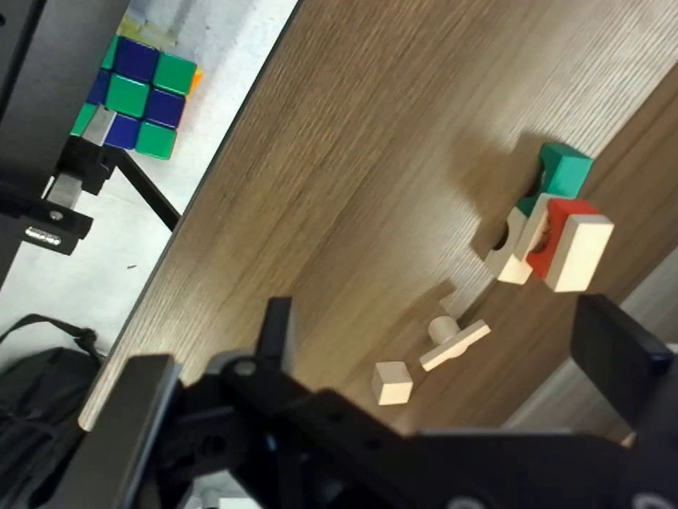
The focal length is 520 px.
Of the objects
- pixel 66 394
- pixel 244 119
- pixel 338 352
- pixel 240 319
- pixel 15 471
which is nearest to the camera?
pixel 244 119

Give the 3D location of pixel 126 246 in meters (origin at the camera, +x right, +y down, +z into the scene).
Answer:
(-0.511, -0.020, 1.257)

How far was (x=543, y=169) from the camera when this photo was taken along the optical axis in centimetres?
44.4

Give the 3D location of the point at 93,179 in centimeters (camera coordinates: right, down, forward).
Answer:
(-18.3, -5.6, 39.1)

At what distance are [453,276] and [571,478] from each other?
41.0 centimetres

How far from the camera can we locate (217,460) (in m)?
0.115

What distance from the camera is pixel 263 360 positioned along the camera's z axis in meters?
0.117

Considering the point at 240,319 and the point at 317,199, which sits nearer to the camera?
the point at 317,199

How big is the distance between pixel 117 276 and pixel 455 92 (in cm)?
111.6

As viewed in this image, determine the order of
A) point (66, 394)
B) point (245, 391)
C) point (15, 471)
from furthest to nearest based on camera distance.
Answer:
point (66, 394)
point (15, 471)
point (245, 391)

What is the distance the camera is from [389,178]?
0.416m

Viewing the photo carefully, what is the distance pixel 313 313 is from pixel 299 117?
18.3 centimetres

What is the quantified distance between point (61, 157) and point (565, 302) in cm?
48.4

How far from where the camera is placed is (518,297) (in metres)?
0.524

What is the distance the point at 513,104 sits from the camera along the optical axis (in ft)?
1.331

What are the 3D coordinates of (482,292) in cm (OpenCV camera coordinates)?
(14.2, 3.7, 50.9)

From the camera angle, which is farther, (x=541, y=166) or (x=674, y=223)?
(x=674, y=223)

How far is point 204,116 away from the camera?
1.185 meters

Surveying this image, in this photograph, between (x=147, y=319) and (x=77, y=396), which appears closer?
(x=147, y=319)

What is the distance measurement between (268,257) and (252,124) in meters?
0.114

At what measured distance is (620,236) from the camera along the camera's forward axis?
0.508 metres

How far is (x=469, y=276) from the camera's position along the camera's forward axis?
493 mm

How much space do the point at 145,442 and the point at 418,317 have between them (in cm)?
43.4
